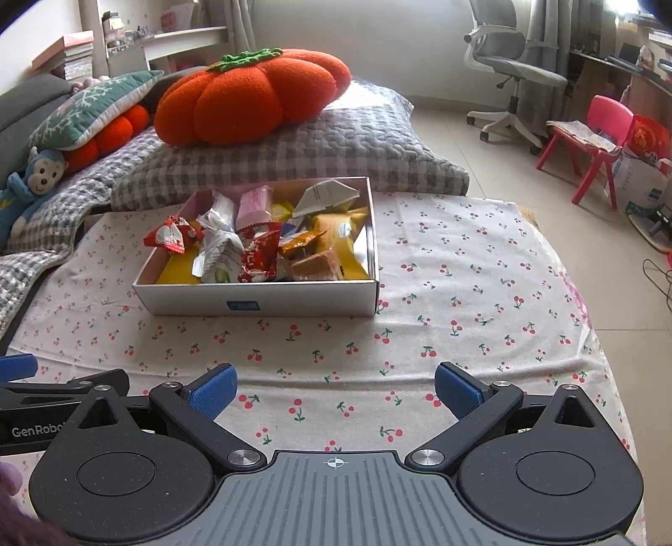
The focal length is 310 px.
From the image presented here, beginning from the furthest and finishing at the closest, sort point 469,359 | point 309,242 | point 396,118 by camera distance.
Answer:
point 396,118, point 309,242, point 469,359

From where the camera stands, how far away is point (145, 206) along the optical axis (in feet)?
1.544

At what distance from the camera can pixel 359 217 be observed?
1.130ft

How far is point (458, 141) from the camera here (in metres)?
1.460

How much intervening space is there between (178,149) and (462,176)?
489 millimetres

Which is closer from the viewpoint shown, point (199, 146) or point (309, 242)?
point (309, 242)

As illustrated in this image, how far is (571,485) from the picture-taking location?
0.125 ft

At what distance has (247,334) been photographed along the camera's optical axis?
287 millimetres

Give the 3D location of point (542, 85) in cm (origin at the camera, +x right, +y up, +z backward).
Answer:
(127.3, 126.7, -131.4)

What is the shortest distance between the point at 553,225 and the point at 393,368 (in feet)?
3.447

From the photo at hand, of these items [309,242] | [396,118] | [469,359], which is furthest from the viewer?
[396,118]

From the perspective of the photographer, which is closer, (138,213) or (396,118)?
(138,213)

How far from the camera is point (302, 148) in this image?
0.450 meters

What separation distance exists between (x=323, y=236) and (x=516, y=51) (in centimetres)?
205.6

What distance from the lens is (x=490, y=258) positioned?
347 millimetres

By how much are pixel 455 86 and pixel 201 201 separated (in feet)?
7.078

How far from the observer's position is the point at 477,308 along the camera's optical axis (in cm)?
29.6

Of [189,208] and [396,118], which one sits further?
[396,118]

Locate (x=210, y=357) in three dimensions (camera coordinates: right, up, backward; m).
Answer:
(-0.118, -0.063, -0.271)

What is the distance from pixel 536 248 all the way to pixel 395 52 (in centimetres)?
201.9

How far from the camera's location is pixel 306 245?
0.965ft

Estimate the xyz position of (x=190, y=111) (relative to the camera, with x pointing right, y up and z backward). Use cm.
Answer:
(-23.2, 28.4, -39.9)

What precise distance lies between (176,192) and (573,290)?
0.613 m
